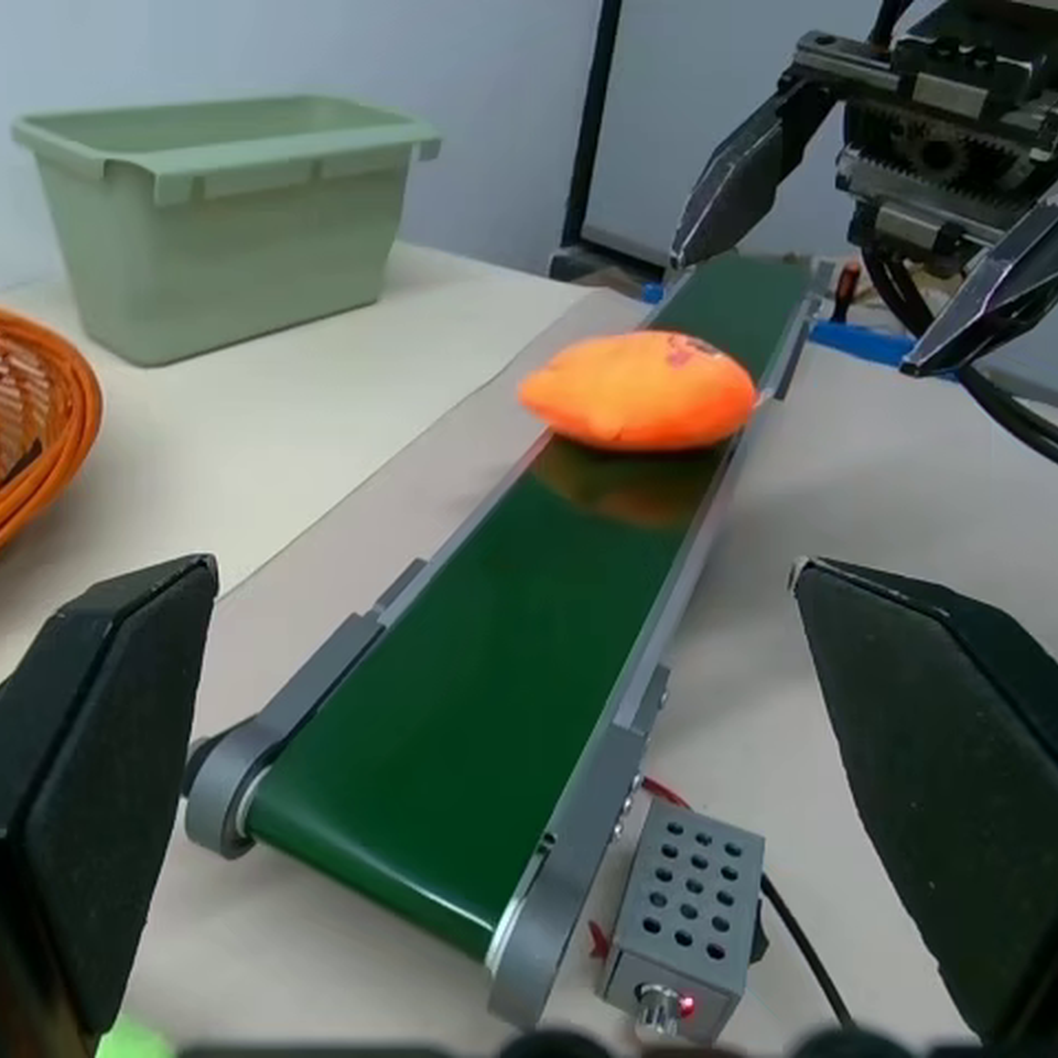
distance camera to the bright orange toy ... 15in
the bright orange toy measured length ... 4in
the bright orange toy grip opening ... 2in
